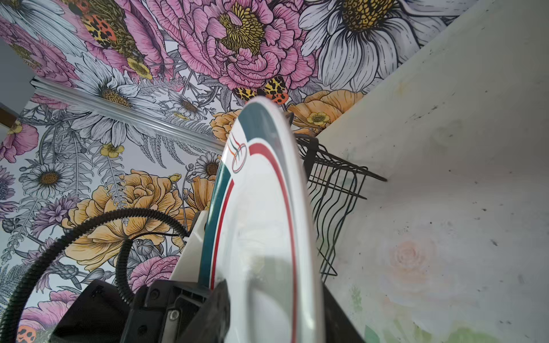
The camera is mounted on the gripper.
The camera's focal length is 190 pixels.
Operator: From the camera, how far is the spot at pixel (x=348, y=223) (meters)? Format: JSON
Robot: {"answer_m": 0.377}
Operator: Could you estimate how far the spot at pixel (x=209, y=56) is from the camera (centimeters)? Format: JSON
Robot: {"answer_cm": 44.7}
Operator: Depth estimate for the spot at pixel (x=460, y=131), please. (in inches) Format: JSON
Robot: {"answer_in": 9.2}
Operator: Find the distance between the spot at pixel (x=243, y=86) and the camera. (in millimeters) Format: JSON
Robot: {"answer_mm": 507}
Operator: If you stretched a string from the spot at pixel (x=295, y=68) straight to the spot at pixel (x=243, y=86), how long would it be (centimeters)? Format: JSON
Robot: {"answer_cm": 15.1}
